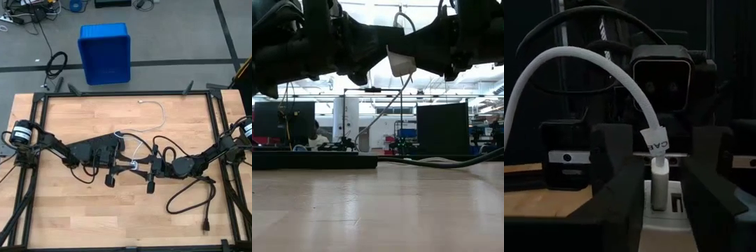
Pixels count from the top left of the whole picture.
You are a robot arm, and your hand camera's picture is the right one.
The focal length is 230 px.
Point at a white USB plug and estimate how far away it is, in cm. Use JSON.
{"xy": [658, 182], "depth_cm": 10.0}
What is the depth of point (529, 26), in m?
0.96
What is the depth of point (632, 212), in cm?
6.6
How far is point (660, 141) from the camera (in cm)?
11.2
